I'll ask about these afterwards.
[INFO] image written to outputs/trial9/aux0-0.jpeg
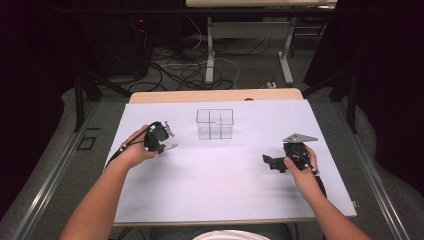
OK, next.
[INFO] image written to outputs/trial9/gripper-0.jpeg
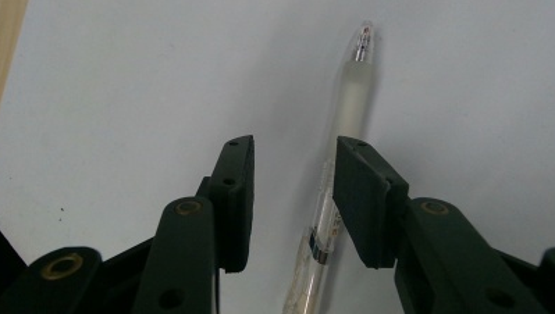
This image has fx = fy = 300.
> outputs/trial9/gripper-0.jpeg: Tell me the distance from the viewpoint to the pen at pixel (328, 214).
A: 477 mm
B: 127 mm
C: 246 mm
B: 127 mm
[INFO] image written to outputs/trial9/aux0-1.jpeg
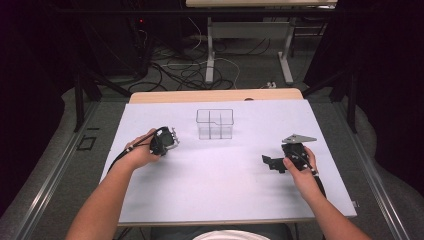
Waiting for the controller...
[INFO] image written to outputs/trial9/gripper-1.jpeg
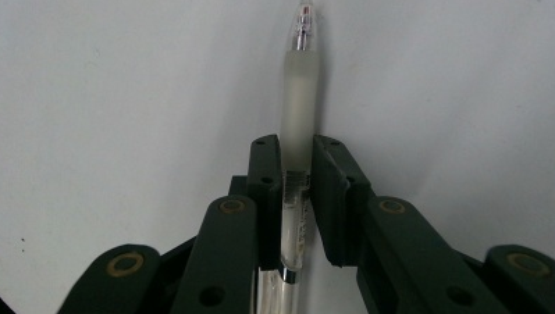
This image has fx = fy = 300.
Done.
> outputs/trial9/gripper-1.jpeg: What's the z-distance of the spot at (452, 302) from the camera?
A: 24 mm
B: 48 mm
B: 48 mm
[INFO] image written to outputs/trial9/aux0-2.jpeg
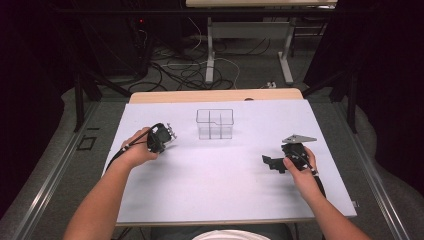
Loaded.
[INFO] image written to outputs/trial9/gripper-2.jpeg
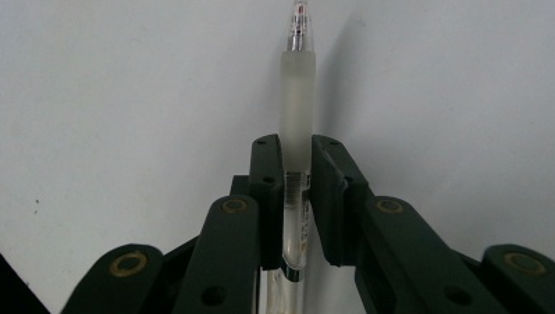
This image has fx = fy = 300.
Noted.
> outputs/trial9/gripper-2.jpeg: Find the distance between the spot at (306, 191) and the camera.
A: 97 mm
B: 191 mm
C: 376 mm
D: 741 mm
A: 97 mm
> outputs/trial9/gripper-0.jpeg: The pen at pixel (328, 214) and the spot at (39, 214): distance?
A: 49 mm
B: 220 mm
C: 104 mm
B: 220 mm
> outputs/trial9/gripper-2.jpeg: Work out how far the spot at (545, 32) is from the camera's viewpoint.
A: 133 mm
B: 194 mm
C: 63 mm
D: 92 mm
D: 92 mm
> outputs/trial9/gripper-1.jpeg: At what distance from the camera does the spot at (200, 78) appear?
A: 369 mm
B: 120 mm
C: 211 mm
B: 120 mm
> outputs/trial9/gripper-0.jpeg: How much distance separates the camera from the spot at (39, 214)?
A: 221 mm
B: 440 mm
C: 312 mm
A: 221 mm
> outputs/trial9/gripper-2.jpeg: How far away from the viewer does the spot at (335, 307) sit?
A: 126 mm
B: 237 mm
A: 126 mm
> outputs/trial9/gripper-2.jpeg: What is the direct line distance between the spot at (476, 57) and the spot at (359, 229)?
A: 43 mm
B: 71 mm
B: 71 mm
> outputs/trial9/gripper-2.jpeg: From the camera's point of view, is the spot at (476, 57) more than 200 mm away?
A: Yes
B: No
B: No
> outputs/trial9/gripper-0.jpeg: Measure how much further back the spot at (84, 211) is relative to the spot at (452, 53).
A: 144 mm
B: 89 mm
B: 89 mm
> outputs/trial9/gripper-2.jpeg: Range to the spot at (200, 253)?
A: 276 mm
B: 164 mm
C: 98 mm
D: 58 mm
D: 58 mm
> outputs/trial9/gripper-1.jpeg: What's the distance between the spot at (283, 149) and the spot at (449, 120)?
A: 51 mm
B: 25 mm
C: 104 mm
A: 51 mm
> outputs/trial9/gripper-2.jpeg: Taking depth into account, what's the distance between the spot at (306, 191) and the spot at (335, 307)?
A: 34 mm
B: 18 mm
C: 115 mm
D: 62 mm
D: 62 mm
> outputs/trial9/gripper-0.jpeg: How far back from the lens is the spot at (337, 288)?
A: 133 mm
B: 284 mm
A: 133 mm
